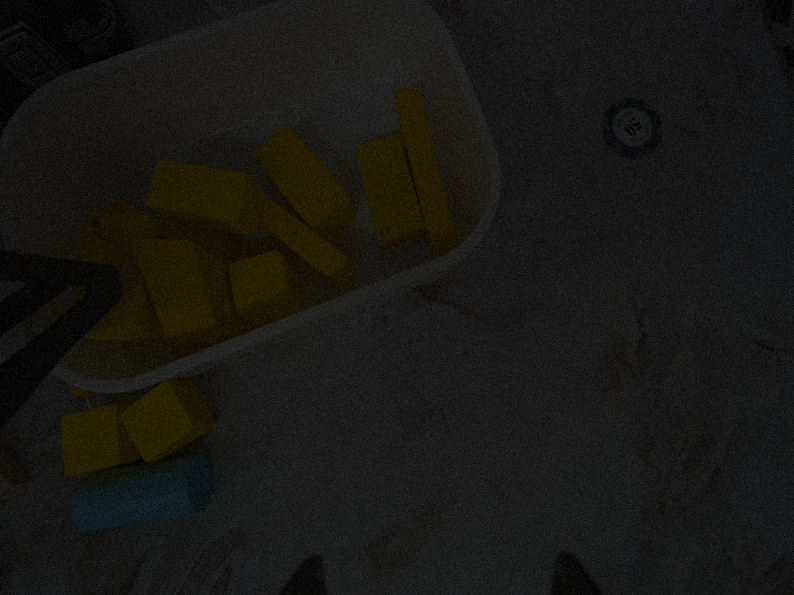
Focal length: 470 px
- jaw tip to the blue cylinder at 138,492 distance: 0.222 m.
